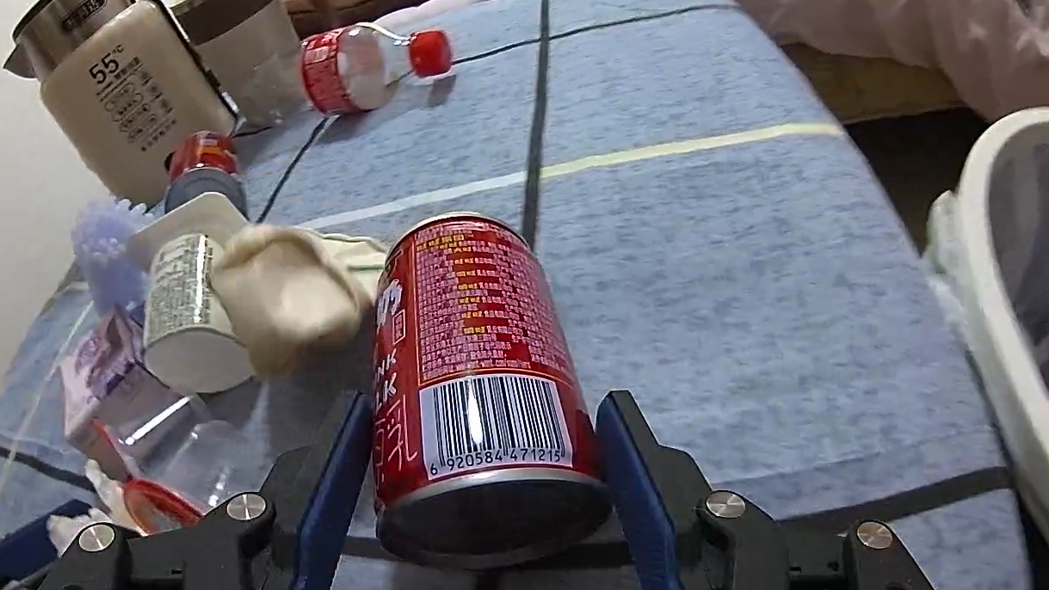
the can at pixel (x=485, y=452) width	4.4 centimeters
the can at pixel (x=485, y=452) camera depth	9.1 centimeters
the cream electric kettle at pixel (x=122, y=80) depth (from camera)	33.1 centimeters
